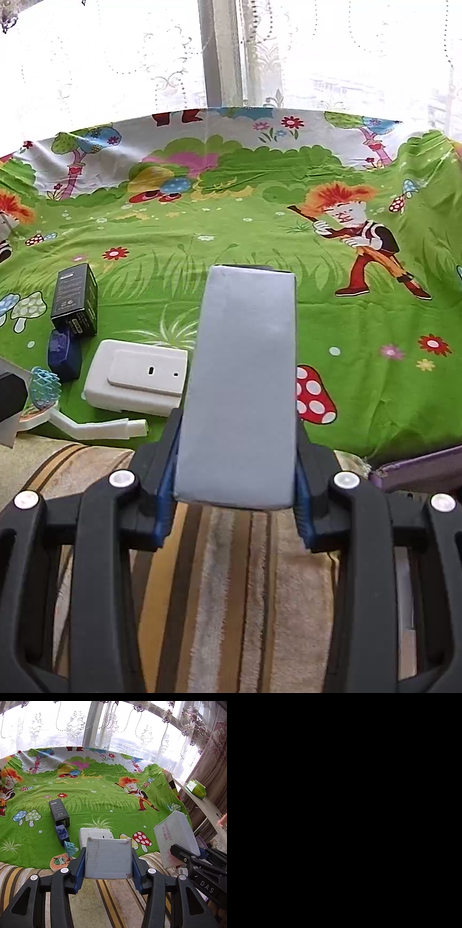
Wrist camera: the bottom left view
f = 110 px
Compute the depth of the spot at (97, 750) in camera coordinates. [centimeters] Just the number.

58.3

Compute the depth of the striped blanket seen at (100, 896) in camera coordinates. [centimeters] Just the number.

11.5

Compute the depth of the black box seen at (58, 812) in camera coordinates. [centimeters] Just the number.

24.8

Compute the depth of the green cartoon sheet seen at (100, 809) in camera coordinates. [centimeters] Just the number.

35.6

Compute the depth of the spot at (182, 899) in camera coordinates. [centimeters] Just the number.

4.0

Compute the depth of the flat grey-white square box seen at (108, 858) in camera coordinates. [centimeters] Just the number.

9.1

